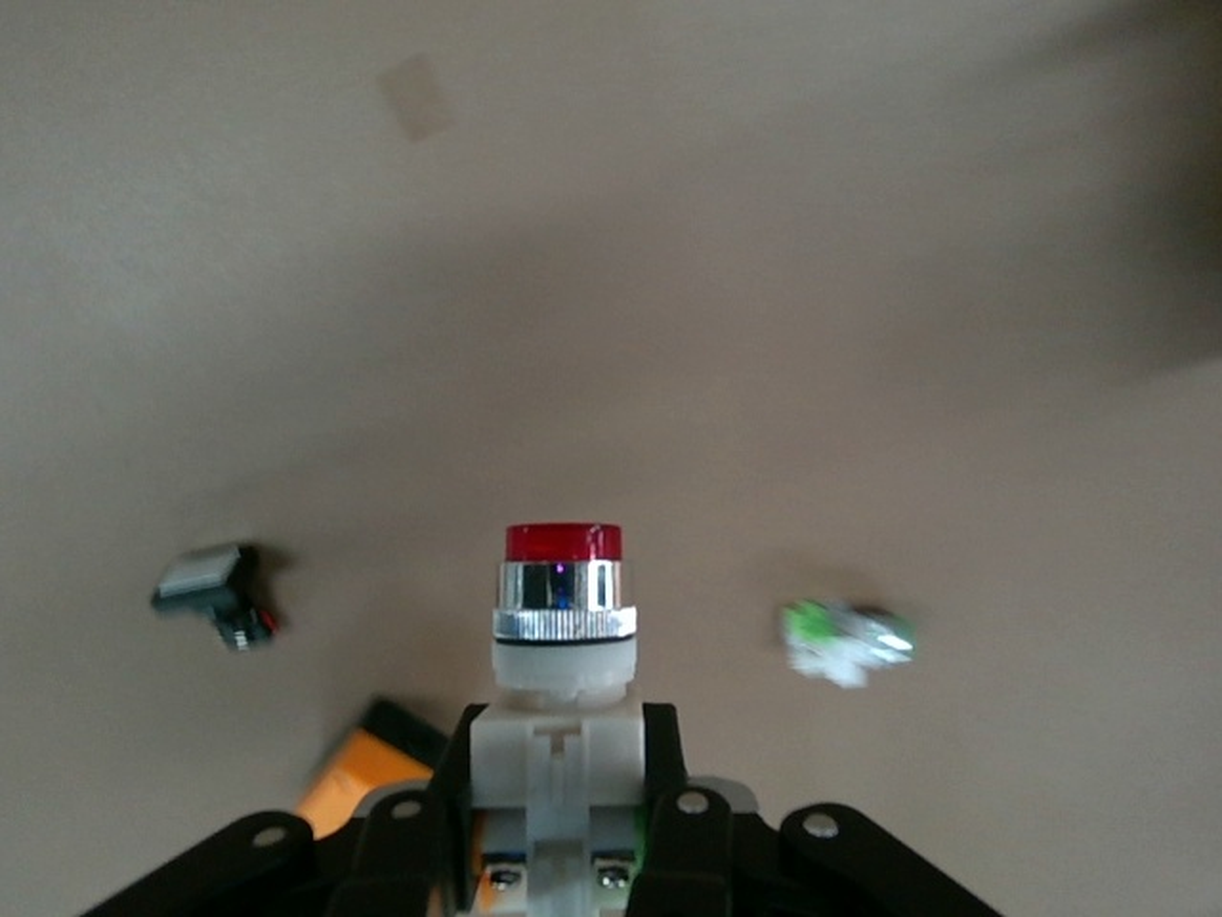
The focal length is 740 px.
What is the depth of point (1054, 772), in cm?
47.9
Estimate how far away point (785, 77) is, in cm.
30.6
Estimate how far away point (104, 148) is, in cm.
32.7
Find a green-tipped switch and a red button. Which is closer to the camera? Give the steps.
Green-tipped switch: at (848, 640), depth ≈ 39.4 cm
Red button: at (562, 633), depth ≈ 14.0 cm
Comparison: 14.0 < 39.4
Answer: red button
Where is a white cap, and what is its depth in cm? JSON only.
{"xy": [210, 587], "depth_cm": 39.2}
